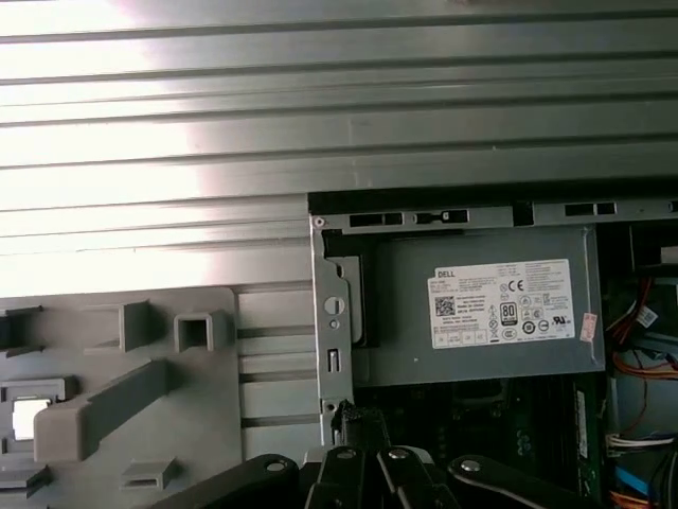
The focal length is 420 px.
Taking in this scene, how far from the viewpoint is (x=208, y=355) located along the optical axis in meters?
0.369

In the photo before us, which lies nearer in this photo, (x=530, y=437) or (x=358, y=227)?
(x=358, y=227)

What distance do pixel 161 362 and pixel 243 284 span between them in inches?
3.81

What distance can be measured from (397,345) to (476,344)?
1.66 inches

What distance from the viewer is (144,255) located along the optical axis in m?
0.376

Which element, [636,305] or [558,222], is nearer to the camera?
[558,222]

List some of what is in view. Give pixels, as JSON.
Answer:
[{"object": "square cpu", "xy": [29, 418]}]

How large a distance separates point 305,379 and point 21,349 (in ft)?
0.778

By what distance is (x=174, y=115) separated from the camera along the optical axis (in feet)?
1.250

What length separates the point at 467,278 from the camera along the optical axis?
0.223 m

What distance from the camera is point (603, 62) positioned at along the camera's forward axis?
392 mm

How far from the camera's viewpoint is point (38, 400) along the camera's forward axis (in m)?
0.350

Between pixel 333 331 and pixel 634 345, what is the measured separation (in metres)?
0.285

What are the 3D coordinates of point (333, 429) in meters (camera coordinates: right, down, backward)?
(-0.003, 0.081, -0.199)

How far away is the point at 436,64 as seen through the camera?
38.8cm

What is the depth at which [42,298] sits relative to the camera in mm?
369

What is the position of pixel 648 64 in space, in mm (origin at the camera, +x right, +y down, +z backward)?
(294, -186, -393)

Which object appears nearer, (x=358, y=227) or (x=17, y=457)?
(x=358, y=227)
